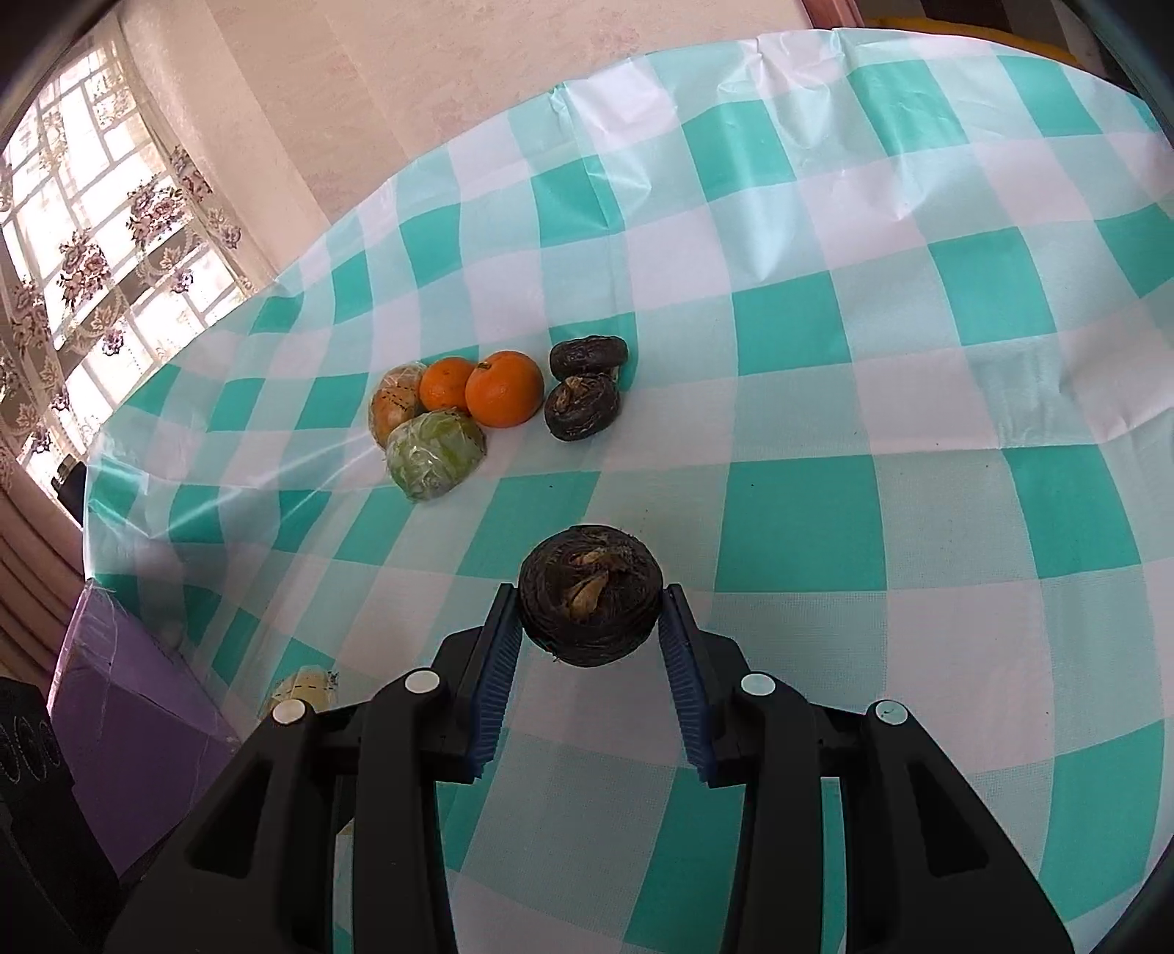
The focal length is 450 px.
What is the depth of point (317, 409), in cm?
32.3
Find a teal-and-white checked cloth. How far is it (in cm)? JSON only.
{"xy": [882, 269], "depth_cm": 17.1}
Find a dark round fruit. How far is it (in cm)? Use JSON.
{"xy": [596, 352], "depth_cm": 22.3}
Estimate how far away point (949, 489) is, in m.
0.122
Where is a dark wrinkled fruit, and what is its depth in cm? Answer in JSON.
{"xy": [588, 584], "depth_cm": 11.1}
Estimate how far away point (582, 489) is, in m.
0.198
